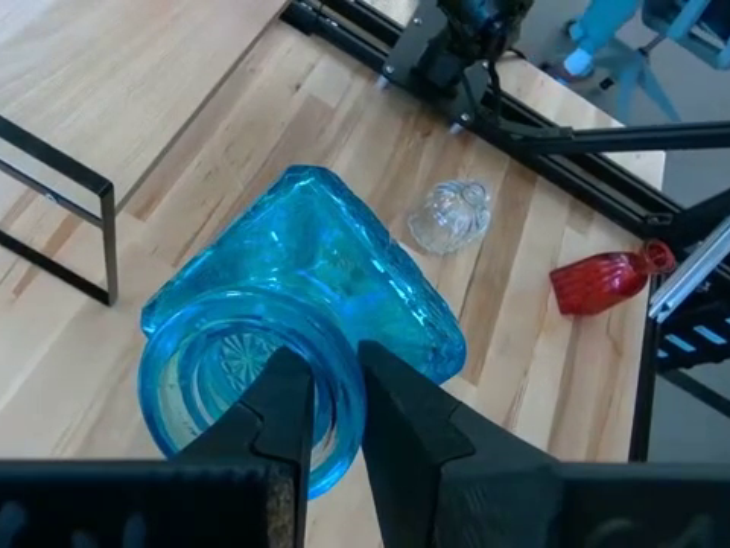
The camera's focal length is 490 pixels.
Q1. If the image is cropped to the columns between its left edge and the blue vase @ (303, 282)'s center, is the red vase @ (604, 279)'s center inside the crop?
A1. No

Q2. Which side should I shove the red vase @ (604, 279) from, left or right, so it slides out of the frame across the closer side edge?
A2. Left

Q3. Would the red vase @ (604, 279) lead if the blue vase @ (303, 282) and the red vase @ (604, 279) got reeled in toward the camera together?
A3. No

